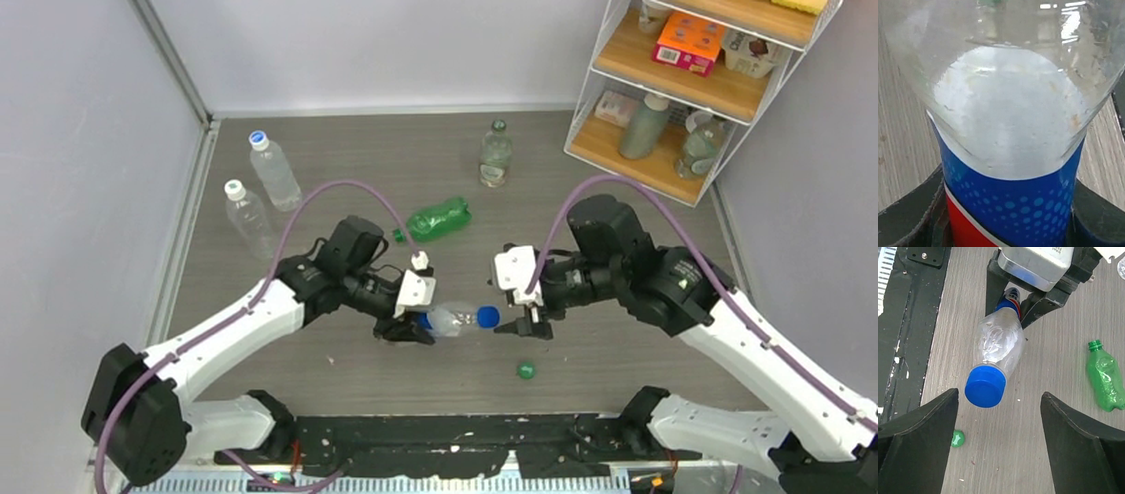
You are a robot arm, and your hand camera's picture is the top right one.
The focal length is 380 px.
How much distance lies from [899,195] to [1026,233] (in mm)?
223

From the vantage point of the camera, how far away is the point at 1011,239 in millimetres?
77

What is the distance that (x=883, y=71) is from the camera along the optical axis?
30.1 cm

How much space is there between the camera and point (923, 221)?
8.2 centimetres

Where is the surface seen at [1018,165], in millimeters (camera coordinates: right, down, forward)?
(3, 8, 72)

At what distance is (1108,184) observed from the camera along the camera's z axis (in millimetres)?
282

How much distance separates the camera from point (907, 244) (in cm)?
6.5

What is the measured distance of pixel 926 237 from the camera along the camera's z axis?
0.08 m

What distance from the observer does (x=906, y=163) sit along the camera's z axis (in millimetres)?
287

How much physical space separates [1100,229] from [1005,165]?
24mm

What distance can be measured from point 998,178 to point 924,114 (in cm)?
23.0

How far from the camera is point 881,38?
0.31 m

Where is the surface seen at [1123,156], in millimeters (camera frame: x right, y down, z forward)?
(94, 26, 286)

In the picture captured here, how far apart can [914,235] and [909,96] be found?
236mm

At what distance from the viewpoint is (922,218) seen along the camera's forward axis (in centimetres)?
8.4

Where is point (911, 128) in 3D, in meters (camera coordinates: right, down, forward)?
(-0.069, 0.004, 0.292)
